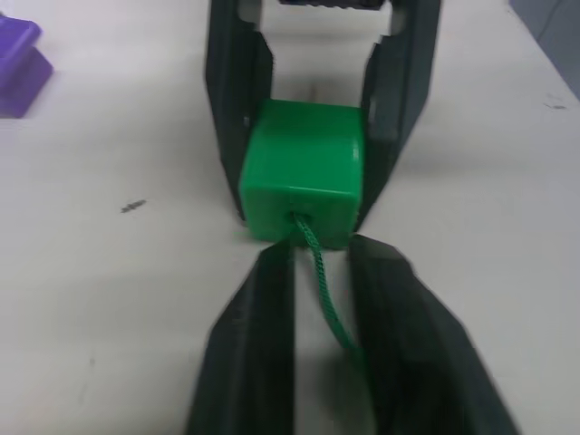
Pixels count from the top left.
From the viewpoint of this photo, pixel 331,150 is 8.8 centimetres away.
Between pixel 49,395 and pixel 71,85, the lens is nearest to pixel 49,395.
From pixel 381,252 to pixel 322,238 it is 1.7 centimetres.
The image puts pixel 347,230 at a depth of 9.2 centimetres.
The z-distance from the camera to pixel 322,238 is 9.7 centimetres.
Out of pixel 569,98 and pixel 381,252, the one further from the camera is pixel 569,98.
